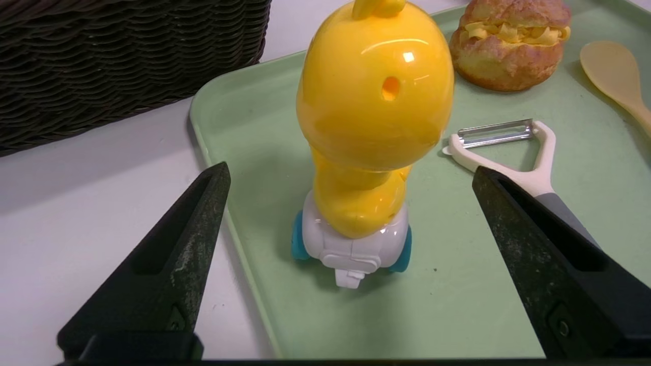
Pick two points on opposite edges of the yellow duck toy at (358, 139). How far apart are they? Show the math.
Actual size: about 4.0 cm
Edges: (300, 125), (423, 155)
Size in the image = sqrt((423 - 300)^2 + (155 - 125)^2) = 127 px
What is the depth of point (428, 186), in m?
0.197
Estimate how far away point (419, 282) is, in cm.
16.6
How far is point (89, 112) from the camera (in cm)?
21.4
